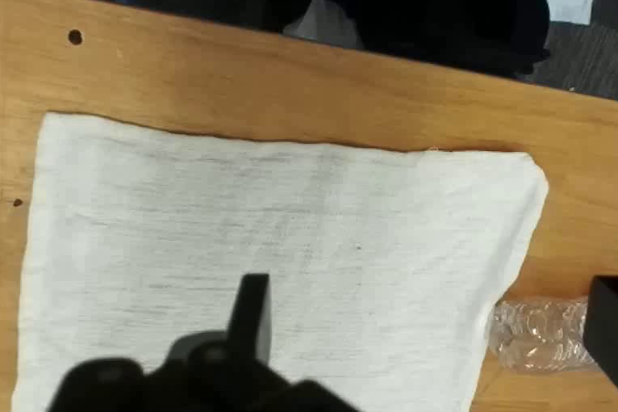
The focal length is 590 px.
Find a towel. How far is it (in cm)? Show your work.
Location: (285, 227)
Opposite edges: (20, 299), (487, 339)
Size in pixels = sqrt((487 - 20)**2 + (339 - 299)**2) = 469 px
Real size ~ 38.9 cm
Depth = focal length * real size / size in pixels = 590 * 38.9 / 469 = 48.9 cm
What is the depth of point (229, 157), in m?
0.431
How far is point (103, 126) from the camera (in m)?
0.405
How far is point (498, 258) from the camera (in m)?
0.511
